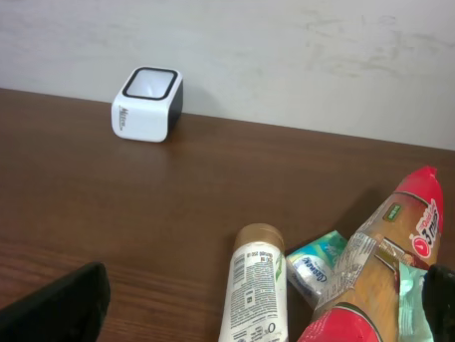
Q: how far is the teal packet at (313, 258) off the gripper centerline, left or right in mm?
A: 43 mm to the right
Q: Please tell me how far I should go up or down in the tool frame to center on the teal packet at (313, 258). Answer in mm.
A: 131 mm down
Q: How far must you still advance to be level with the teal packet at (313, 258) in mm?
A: 159 mm
